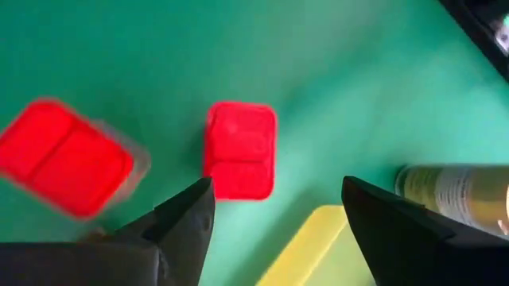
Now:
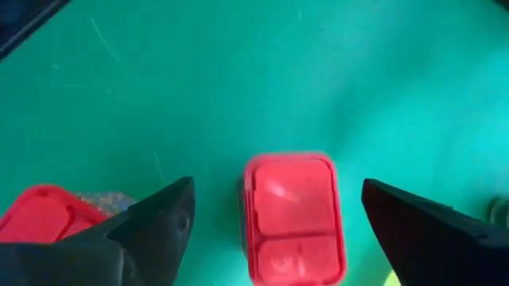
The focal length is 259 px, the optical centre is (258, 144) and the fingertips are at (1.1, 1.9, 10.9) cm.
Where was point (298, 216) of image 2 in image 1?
[244, 148]
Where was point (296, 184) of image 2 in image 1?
[245, 125]
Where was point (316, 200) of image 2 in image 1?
[260, 138]
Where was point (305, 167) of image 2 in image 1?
[253, 113]
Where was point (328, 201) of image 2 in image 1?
[268, 140]
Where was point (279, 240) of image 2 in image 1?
[228, 163]
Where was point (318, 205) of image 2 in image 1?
[260, 142]
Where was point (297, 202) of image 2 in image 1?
[244, 138]
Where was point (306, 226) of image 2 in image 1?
[249, 155]
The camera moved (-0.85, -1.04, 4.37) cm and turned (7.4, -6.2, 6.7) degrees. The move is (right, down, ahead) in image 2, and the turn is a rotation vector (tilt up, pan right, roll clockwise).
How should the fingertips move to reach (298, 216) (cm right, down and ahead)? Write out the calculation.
Same point in image 1: (244, 148)
Lens distortion: small
Corrected for the turn = (244, 148) rotated by (-7.4, 6.2, -6.7) degrees = (275, 182)
Disparity in y = 182 − 216 = -34 px
Pixels from centre = 182 − 144 = 38 px
Depth = (focal length × move down − pixels from centre × move ahead) / disparity = (259 × (-1.04) − 38 × 4.37) / (-34) = (-269.36 − 166.06) / (-34) = -435.42 / (-34) = 12.8 cm
Right of the camera = (x − centre x) × depth / focal length = (298 − 258) × 12.8 / 259 = 2.0 cm
Down from the camera = (y − centre y) × depth / focal length = (216 − 144) × 12.8 / 259 = 3.6 cm
Offset = (right, down, depth) − fingertips = (2.0, 3.6, 12.8) − (1.1, 1.9, 10.9) = (0.9, 1.7, 1.9) cm
Would the fingertips close on that exact spot? no
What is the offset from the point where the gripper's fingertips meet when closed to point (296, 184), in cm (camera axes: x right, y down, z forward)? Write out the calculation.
Same point in image 1: (245, 125)
Lens distortion: small
Corrected for the turn = (245, 125) rotated by (-7.4, 6.2, -6.7) degrees = (273, 158)
Disparity in y = 158 − 184 = -26 px
Pixels from centre = 158 − 144 = 14 px
Depth = (focal length × move down − pixels from centre × move ahead) / disparity = (259 × (-1.04) − 14 × 4.37) / (-26) = (-269.36 − 61.18) / (-26) = -330.54 / (-26) = 12.7 cm
Right of the camera = (x − centre x) × depth / focal length = (296 − 258) × 12.7 / 259 = 1.9 cm
Down from the camera = (y − centre y) × depth / focal length = (184 − 144) × 12.7 / 259 = 2.0 cm
Offset = (right, down, depth) − fingertips = (1.9, 2.0, 12.7) − (1.1, 1.9, 10.9) = (0.8, 0.1, 1.8) cm
Would the fingertips close on that exact spot? no
